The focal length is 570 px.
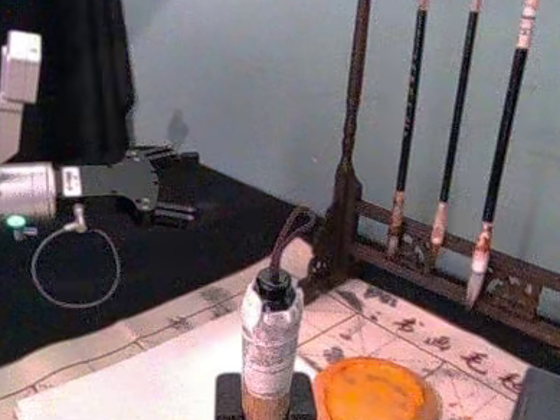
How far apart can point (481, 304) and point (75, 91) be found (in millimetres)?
845

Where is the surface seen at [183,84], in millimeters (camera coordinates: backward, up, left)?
(-955, 215, 164)

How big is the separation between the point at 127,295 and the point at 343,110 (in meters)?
0.34

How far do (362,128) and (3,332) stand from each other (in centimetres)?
46.0

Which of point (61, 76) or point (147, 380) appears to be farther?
point (61, 76)

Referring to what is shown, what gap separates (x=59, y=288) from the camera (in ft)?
2.00

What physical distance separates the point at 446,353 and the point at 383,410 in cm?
12.0

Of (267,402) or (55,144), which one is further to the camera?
(55,144)

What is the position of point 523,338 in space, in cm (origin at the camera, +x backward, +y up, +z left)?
(-54.2, -12.0, -22.5)

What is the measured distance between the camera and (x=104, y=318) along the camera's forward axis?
56.0cm

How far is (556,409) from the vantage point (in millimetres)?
380

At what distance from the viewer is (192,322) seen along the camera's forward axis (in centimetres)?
55.4

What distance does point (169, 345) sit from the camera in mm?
514

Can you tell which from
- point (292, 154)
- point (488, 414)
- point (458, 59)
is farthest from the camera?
point (292, 154)

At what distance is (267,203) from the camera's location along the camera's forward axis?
2.714 ft

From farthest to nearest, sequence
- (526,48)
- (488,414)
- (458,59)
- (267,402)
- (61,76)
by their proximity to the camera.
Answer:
1. (61,76)
2. (458,59)
3. (488,414)
4. (526,48)
5. (267,402)

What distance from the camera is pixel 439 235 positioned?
500 mm

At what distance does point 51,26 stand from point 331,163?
615 millimetres

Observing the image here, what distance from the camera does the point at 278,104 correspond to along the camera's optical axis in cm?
80.0

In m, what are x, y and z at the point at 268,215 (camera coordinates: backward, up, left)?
(-0.791, -0.007, 0.017)

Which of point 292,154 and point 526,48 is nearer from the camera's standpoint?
point 526,48

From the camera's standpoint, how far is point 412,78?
47.5 cm

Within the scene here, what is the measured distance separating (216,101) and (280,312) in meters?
0.81
